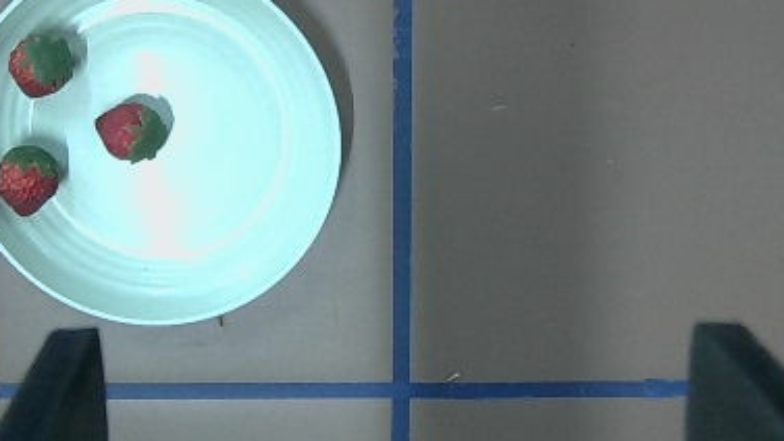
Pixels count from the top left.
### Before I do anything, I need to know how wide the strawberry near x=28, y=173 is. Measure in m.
0.032 m

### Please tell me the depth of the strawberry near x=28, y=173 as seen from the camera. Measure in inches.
19.3 in

